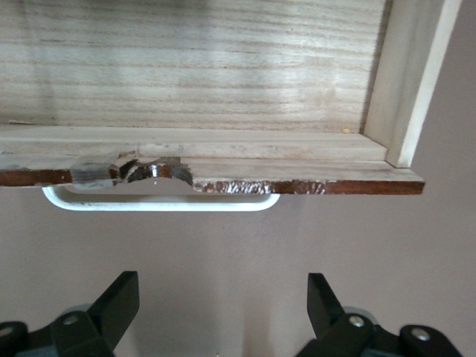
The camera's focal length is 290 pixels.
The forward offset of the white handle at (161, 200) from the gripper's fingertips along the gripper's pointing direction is 5.2cm.
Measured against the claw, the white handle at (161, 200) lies left.
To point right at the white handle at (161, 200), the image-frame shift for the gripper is up.
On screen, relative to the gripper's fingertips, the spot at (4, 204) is higher.
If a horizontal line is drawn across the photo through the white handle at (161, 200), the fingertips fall below it.
